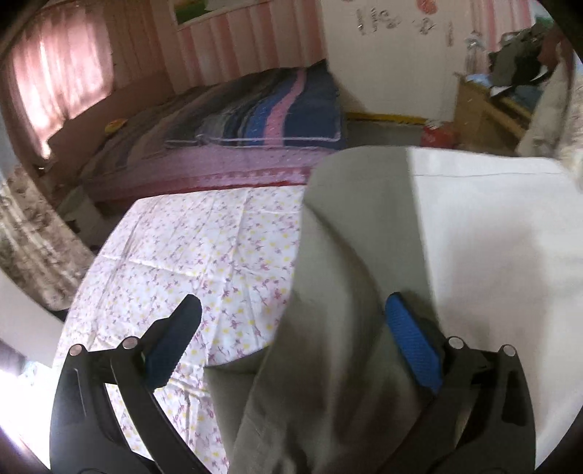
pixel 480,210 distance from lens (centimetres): 10.6
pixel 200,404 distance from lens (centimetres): 9.8
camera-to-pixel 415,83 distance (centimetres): 157.7
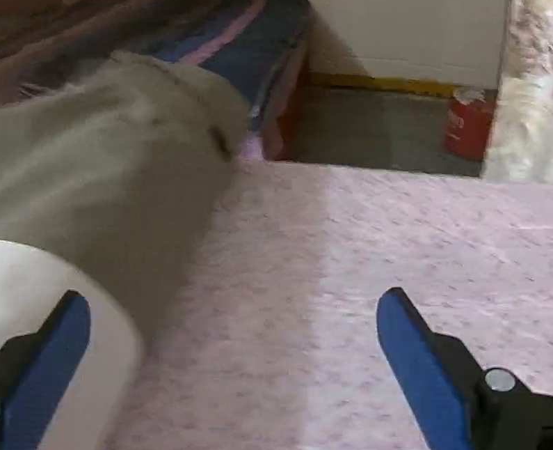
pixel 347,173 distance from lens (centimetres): 39.7
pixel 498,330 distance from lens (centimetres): 25.2
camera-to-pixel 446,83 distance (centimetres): 231.1
